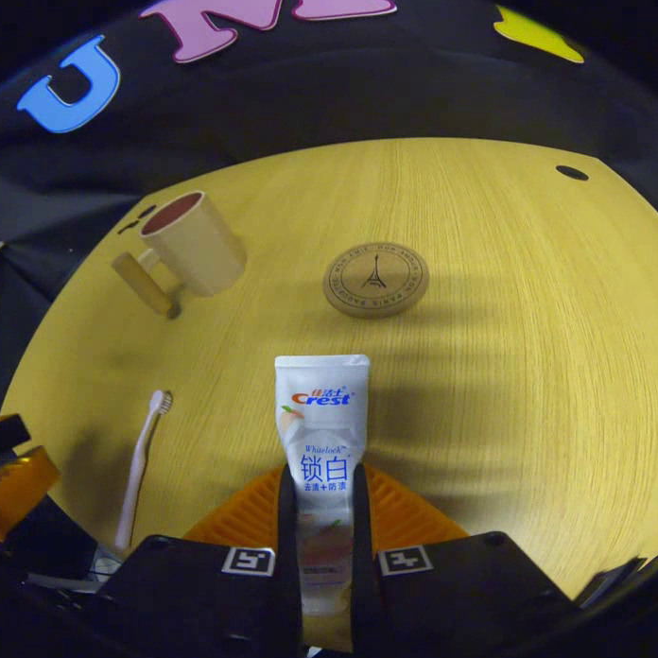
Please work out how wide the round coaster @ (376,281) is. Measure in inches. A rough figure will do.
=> 4 in or so.
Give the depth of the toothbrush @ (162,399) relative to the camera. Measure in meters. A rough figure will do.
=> Maybe 0.25 m.
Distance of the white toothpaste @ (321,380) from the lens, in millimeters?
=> Around 139 mm.
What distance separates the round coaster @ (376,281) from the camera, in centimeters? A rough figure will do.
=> 27 cm or so.
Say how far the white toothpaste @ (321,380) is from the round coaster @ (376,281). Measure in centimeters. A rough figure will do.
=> Looks like 16 cm.
